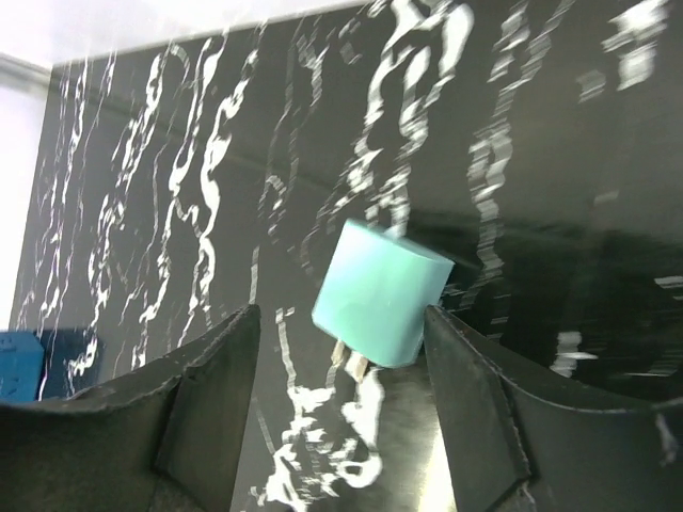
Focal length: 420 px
**For the next grasp on the teal plug located at (382, 280), shift left or shift right?**
right

**For the next grasp on the blue block located at (22, 352), shift left or shift right?**
left

**How far must I push the gripper forward so the fingertips line up with the blue block located at (22, 352)? (in inches) Just the number.**
4.5

